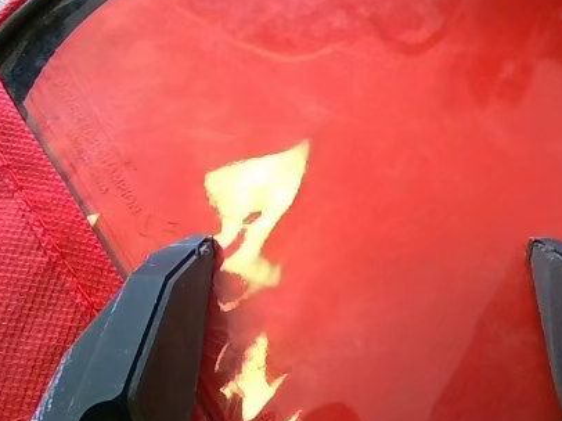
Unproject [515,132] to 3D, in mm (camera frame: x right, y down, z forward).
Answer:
(59, -20, 132)

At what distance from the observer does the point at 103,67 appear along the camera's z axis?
14.0cm

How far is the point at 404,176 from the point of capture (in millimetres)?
130

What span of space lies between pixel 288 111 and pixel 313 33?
0.077 feet

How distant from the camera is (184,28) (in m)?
0.144

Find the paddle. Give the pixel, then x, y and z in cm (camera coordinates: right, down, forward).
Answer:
(378, 158), at (2.4, -1.3, 13.1)

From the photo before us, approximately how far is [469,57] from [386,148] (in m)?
0.034

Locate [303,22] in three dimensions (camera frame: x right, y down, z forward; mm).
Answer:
(6, -49, 144)

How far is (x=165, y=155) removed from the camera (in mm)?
133

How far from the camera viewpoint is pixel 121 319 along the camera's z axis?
0.089 metres

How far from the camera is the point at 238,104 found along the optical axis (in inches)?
5.39

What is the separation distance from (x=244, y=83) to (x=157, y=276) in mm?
60

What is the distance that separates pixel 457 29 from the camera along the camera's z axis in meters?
0.141

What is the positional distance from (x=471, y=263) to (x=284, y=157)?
2.01 inches

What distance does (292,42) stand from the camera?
0.142 m
